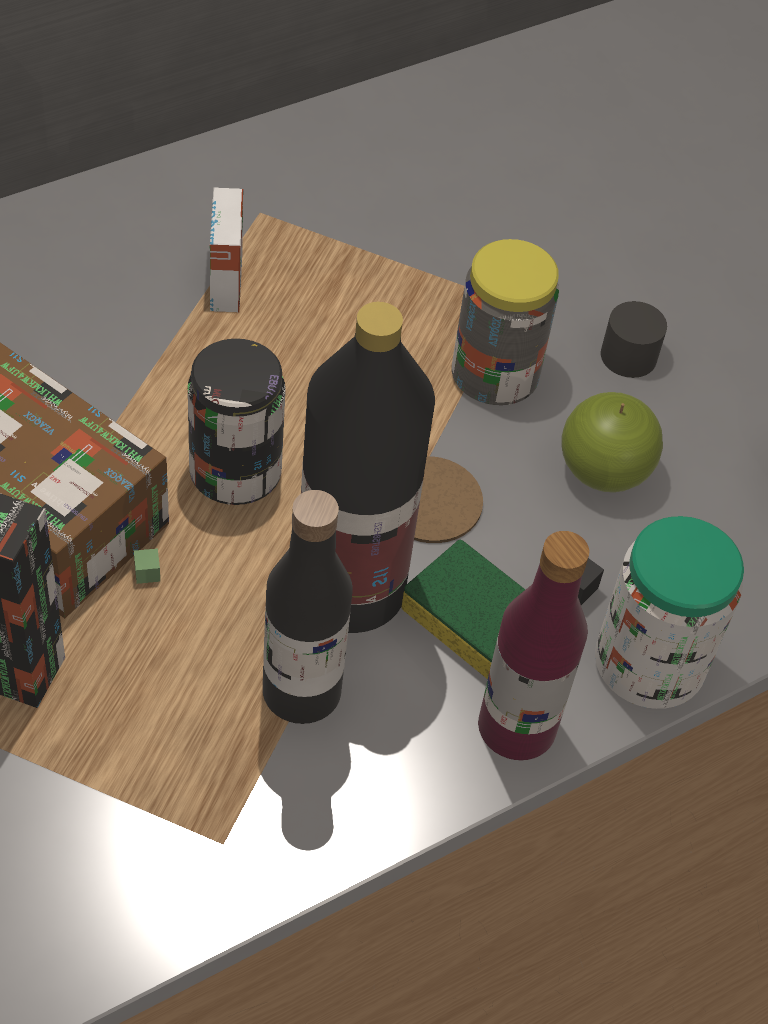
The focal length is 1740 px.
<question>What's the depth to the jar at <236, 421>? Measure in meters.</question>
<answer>1.33 meters</answer>
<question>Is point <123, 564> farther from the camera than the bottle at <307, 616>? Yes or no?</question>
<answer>Yes</answer>
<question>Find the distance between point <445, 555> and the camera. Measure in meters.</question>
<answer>1.37 meters</answer>
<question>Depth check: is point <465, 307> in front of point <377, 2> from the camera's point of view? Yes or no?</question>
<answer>Yes</answer>
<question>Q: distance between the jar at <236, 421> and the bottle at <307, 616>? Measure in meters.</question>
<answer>0.21 meters</answer>
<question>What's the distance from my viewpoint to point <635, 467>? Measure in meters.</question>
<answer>1.41 meters</answer>
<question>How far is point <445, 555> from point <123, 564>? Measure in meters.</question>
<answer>0.25 meters</answer>
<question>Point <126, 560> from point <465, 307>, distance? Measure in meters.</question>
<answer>0.35 meters</answer>
